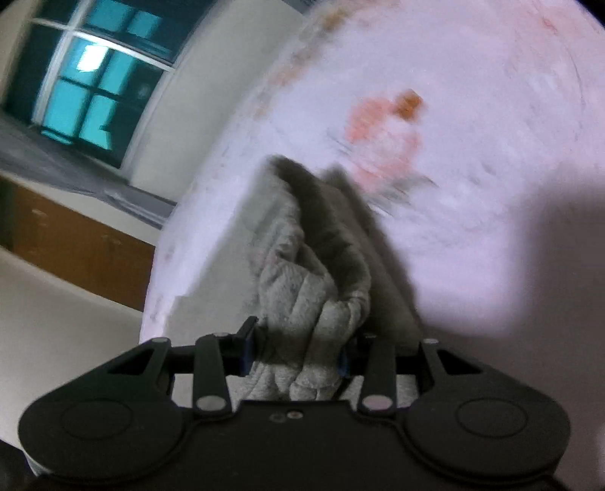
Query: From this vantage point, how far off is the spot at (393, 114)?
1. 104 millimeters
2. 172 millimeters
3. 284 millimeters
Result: 2
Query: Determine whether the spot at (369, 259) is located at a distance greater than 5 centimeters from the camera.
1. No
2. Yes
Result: 2
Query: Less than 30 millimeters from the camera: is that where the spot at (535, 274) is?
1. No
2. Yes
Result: 1
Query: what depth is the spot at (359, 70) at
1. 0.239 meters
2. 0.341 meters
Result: 1
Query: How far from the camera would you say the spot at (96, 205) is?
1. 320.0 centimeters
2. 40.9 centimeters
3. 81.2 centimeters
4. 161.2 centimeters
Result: 4
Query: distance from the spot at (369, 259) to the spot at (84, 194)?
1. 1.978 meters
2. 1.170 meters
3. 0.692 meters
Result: 1
